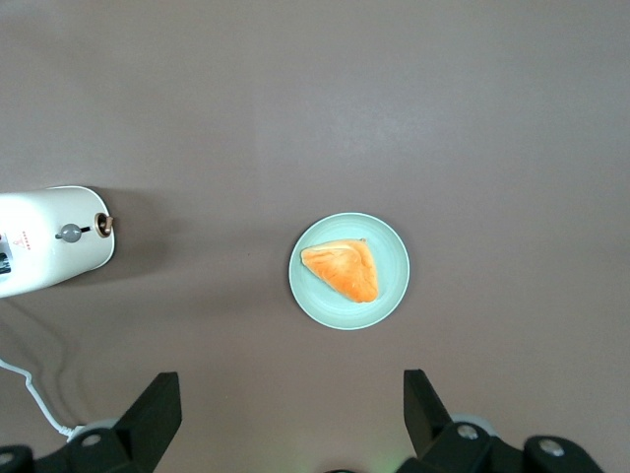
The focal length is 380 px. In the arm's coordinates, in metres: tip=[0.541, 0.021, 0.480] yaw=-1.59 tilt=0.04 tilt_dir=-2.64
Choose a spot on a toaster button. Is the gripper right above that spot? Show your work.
Toaster button: pixel (70, 232)
Spot straight below the gripper: (308, 221)
Gap right in the picture ≈ -0.301 m
Gap up in the picture ≈ 0.012 m (measured in the arm's xy plane; from this camera angle, the point appears below the landing spot)
Picture right, in the arm's axes = (cos(yaw), sin(yaw)) = (cos(-1.59), sin(-1.59)) = (-0.019, -1.000)
Picture up, in the arm's axes = (-sin(yaw), cos(yaw)) = (1.000, -0.019)
Move = gap right · picture right + gap up · picture up = -0.301 · (-0.019, -1.000) + 0.012 · (1.000, -0.019) = (0.018, 0.301) m
Goal = tip + move = (0.541, 0.021) + (0.018, 0.301) = (0.559, 0.322) m
Length of the move = √(0.018² + 0.301²) = 0.302 m
Lined up (within 0.02 m)? 0.302 ≥ 0.02, so no
